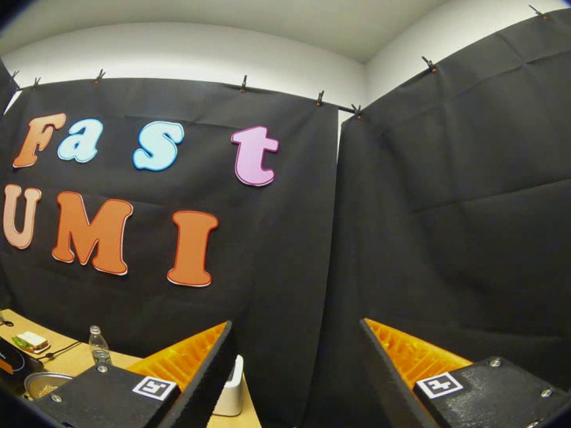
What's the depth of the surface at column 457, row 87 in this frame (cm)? About 55.8 centimeters.
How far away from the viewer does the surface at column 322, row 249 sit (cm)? About 96.5 centimeters.
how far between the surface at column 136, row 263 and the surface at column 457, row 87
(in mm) About 1287 millimeters.
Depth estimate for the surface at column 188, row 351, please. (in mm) About 104 millimeters.
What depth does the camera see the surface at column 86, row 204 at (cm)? About 76.1 centimeters.
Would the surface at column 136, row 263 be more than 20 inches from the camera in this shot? Yes.
